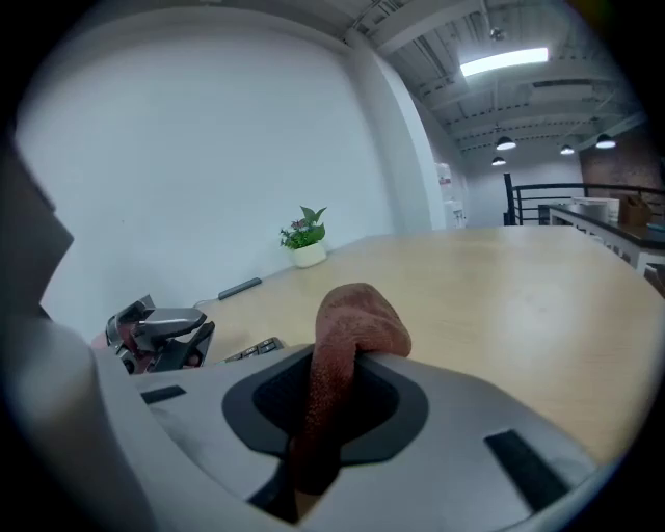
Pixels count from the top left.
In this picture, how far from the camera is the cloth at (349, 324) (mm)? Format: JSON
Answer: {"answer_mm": 95}
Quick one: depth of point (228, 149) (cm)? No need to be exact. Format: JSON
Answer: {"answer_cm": 50}
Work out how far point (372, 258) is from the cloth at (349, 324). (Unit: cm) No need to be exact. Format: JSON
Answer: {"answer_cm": 41}
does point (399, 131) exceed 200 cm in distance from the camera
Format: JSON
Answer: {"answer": false}
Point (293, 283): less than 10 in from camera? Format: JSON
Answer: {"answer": false}
